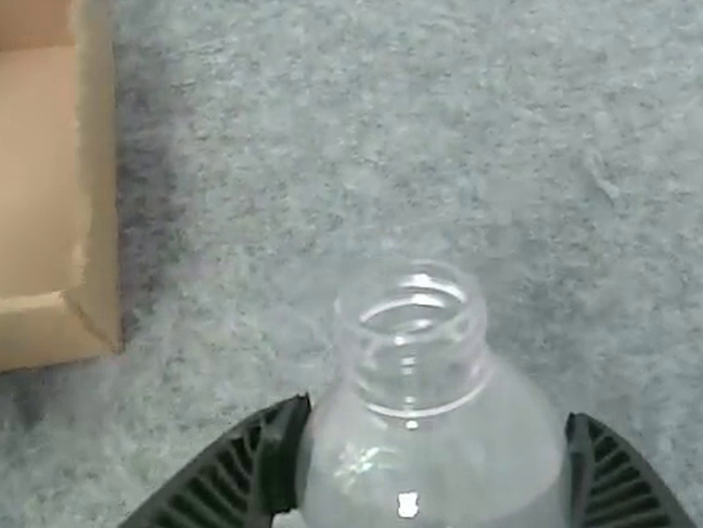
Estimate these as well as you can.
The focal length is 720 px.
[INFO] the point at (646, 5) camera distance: 0.363 metres.
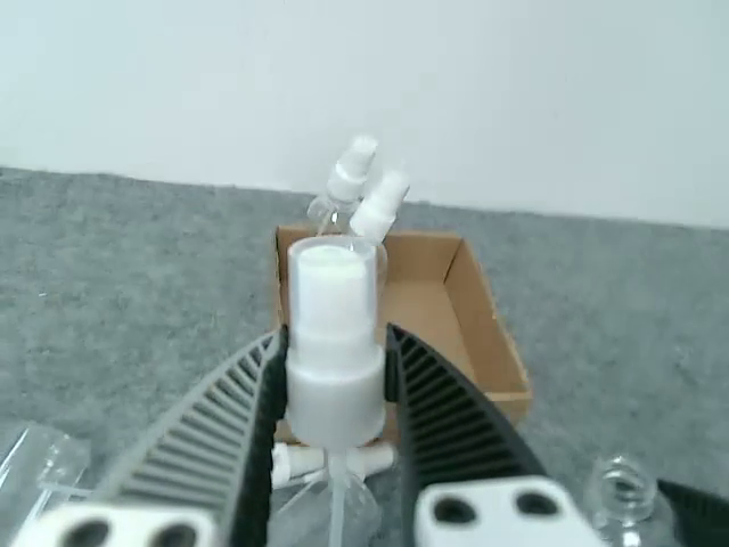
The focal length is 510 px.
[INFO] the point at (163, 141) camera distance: 0.442 metres.
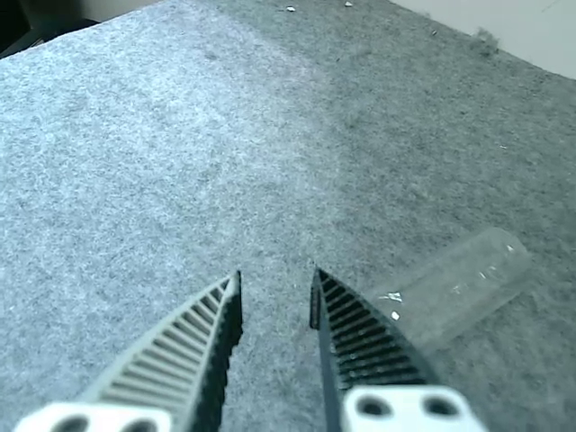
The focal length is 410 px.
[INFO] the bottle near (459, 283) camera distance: 0.244 metres.
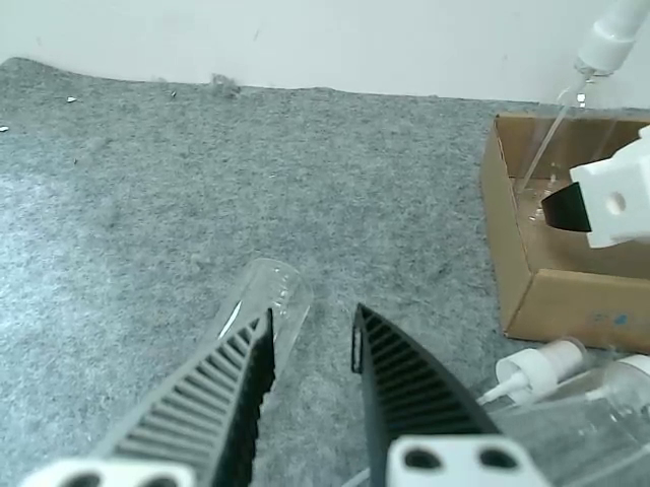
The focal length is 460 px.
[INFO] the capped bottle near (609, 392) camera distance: 0.221 metres.
